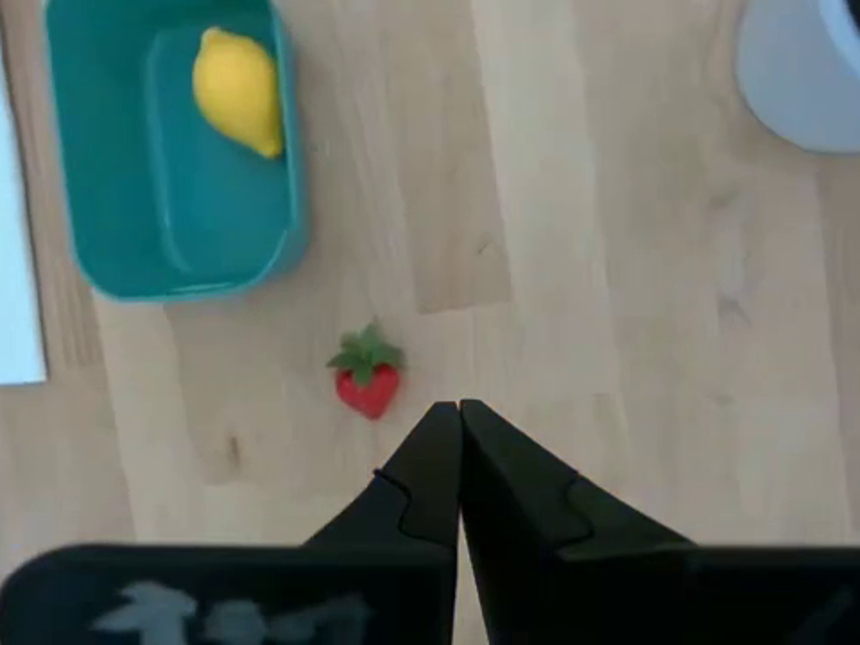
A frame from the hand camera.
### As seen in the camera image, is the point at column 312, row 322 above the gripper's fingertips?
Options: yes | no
yes

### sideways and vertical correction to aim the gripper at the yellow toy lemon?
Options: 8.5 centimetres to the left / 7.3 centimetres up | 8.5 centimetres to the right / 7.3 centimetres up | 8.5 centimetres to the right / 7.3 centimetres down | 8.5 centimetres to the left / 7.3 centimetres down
8.5 centimetres to the left / 7.3 centimetres up

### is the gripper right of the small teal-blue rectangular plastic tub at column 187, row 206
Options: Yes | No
Yes

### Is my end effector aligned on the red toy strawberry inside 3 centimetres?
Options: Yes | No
No

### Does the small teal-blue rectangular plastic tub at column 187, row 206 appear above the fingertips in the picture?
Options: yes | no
yes

